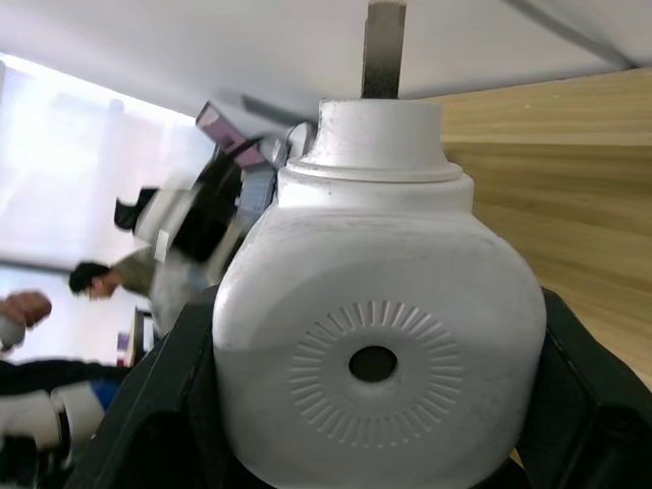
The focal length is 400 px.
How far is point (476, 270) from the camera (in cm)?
6.4
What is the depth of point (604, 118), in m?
0.289
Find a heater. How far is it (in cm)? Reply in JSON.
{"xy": [377, 346], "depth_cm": 6.8}
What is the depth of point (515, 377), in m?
0.067
